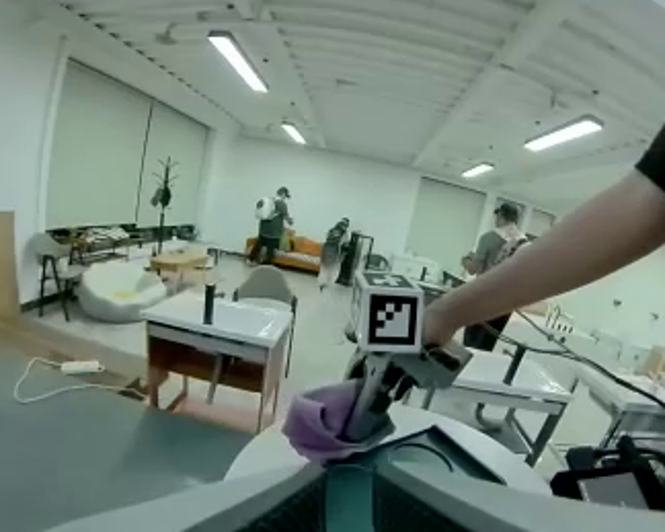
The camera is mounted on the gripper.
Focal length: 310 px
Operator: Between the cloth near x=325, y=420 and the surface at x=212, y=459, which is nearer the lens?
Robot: Should be the cloth near x=325, y=420.
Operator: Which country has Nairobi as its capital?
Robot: Nairobi is the capital of Kenya.
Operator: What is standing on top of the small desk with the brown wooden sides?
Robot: A dark, upright cylindrical object is standing on the desk.
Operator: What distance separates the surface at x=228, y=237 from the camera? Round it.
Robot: Maybe 18 feet.
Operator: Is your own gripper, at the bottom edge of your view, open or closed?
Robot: I can't tell for sure whether my gripper is open or closed from this view.
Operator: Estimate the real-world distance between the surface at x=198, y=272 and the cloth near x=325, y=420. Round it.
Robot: It comes to 16 feet.
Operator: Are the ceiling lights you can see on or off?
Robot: The ceiling lights are on.
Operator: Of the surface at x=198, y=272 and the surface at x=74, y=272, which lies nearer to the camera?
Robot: Pretty sure it's the surface at x=74, y=272.
